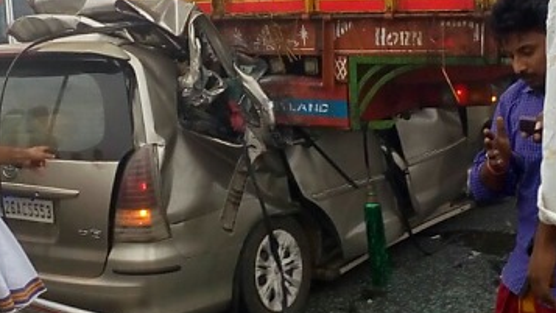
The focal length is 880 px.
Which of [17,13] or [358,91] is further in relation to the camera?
[17,13]

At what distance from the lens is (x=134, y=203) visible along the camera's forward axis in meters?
4.32

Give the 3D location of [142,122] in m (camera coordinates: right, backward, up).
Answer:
(-0.68, -4.41, 0.17)

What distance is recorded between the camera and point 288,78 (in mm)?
5884

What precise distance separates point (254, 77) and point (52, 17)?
4.27 ft

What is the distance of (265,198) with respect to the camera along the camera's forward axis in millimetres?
5000

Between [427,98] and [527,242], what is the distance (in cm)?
352

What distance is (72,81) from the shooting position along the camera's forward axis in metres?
4.57

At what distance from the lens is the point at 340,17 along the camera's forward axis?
18.4 ft

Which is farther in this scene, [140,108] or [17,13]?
[17,13]

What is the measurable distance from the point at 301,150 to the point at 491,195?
2453 mm

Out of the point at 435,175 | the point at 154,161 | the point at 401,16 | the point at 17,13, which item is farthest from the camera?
the point at 17,13

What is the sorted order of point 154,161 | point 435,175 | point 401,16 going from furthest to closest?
point 435,175 > point 401,16 > point 154,161

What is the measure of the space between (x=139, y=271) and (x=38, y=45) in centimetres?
136

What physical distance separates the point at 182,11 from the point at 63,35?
2.21ft

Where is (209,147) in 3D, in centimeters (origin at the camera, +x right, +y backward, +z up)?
(-36, -468, 5)

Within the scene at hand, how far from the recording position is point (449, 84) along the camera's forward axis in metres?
5.69

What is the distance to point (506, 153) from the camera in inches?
116

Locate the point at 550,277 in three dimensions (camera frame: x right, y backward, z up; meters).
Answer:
(0.73, -2.51, -0.32)

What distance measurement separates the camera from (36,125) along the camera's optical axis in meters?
4.58

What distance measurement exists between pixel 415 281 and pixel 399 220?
20.7 inches

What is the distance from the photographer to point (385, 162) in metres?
6.18

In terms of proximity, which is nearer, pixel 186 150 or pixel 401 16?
pixel 186 150
